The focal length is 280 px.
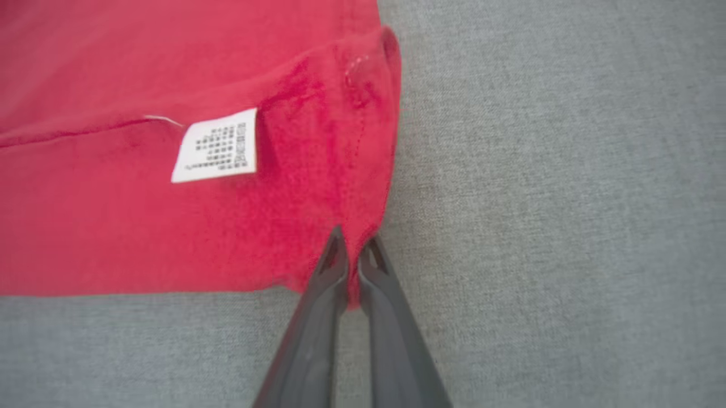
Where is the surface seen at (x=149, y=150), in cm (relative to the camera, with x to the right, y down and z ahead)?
(-9.7, -3.4, 12.2)

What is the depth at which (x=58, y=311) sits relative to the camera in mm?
116

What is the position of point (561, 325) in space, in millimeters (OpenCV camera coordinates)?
(72, 37, 100)

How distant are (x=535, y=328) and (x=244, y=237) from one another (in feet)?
0.387

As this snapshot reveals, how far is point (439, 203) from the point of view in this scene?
109mm

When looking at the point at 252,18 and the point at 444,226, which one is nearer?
the point at 444,226

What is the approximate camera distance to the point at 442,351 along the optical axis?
0.102 m

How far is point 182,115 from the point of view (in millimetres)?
118

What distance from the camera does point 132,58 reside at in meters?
0.133

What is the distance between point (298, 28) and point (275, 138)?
0.182 feet

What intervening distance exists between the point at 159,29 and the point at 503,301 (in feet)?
0.667

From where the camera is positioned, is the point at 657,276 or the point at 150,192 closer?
the point at 657,276

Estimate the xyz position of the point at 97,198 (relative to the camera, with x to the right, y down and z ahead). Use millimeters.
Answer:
(-123, -12, 122)

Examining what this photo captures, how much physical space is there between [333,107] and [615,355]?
0.144m

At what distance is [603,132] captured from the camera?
109 mm

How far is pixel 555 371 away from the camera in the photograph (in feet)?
0.323

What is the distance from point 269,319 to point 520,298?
0.316ft

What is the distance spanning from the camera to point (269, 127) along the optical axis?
0.116m

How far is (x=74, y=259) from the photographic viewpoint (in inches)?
4.70

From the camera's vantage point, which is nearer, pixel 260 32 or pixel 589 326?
pixel 589 326
